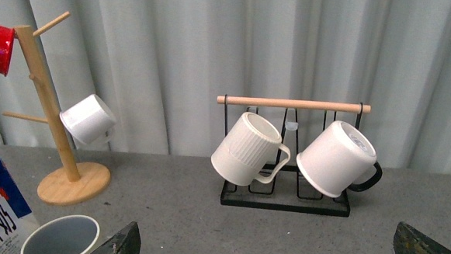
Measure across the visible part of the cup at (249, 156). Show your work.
Actual span ≈ 11.1 cm
Endpoints: (231, 181), (273, 127)
Span in the image = sqrt((273 - 231)^2 + (181 - 127)^2) = 68 px
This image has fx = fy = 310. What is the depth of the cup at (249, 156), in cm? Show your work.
Distance from the camera = focal length * actual span / span in the image = 310 * 11.1 / 68 = 50.6 cm
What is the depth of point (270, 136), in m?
0.48
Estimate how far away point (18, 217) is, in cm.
34.7
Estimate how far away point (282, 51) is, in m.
0.58
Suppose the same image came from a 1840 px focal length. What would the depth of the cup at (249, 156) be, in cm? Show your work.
Distance from the camera = focal length * actual span / span in the image = 1840 * 11.1 / 68 = 300.4 cm
